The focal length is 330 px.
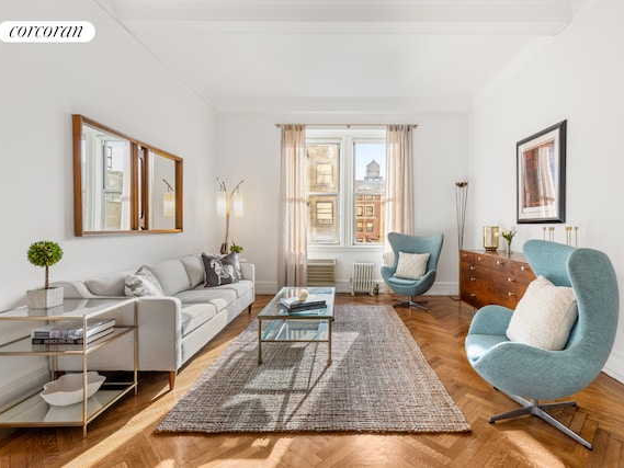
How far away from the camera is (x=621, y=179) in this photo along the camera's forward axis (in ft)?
8.03

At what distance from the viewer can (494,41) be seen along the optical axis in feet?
11.6

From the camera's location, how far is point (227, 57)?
4.04m

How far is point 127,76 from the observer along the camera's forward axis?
3.34m

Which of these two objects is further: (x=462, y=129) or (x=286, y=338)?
(x=462, y=129)

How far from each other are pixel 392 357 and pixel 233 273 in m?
2.24

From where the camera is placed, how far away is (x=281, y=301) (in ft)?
9.78

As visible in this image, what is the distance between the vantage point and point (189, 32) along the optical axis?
10.9 feet

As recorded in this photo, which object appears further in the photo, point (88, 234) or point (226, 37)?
point (226, 37)

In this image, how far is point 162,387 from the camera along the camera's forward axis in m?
2.46

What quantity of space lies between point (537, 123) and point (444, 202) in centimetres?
203

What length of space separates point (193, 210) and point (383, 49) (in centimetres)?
328

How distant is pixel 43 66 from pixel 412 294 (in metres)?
4.33

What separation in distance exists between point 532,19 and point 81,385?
467 cm

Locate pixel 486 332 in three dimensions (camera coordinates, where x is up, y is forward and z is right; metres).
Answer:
(-0.69, 2.24, 1.22)

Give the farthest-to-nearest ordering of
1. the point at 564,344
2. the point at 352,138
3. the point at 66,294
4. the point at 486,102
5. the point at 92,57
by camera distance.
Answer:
the point at 352,138
the point at 486,102
the point at 92,57
the point at 66,294
the point at 564,344

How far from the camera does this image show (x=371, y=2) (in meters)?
3.00

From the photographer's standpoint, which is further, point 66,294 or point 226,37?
point 226,37

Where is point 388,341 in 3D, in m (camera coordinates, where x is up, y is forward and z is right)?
(-1.08, 3.28, 0.78)

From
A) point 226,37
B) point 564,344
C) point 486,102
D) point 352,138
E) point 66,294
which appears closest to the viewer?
point 564,344

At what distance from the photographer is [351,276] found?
18.4ft

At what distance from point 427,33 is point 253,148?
3.24 m

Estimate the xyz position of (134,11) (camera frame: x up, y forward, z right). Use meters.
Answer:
(2.06, 3.13, -1.63)
